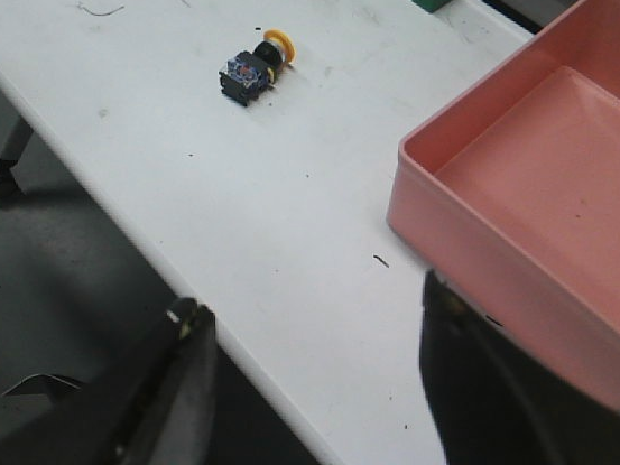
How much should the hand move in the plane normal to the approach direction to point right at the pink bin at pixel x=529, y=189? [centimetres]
right by 19.8 centimeters, down by 11.0 centimeters
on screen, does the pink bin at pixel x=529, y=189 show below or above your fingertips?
above
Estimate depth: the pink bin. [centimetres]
50.0 centimeters
